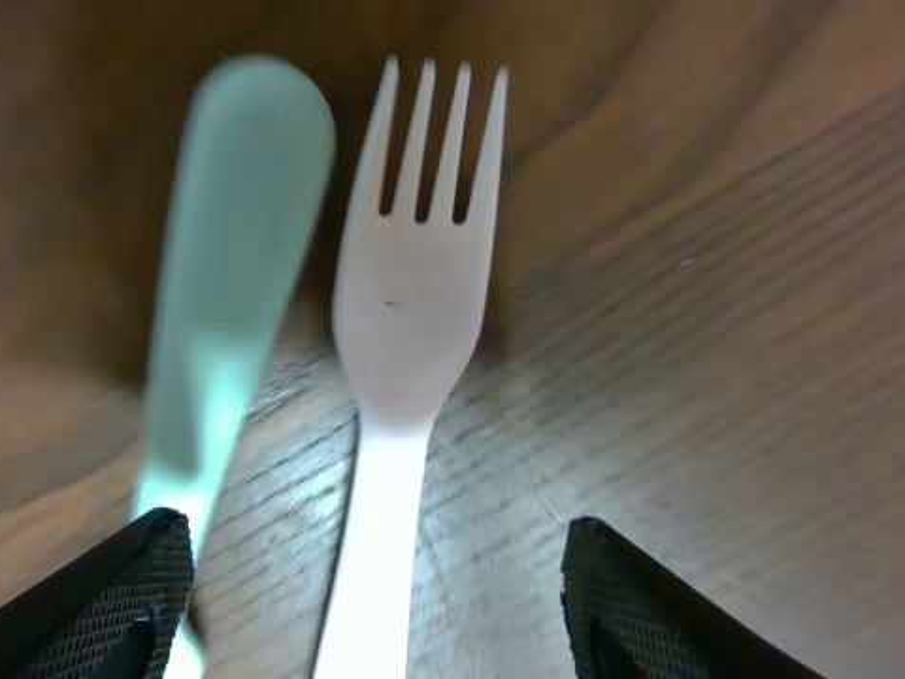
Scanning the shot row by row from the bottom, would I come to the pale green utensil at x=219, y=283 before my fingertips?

No.

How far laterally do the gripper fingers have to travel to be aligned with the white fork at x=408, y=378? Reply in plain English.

Maybe 0.6 cm right.

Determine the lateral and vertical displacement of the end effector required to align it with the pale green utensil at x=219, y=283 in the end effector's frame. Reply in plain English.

Move 2.7 cm left and 3.5 cm up.

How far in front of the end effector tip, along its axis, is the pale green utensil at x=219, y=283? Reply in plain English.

3.0 cm forward.

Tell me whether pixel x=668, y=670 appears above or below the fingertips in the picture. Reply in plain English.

In the picture, pixel x=668, y=670 is below the fingertips.

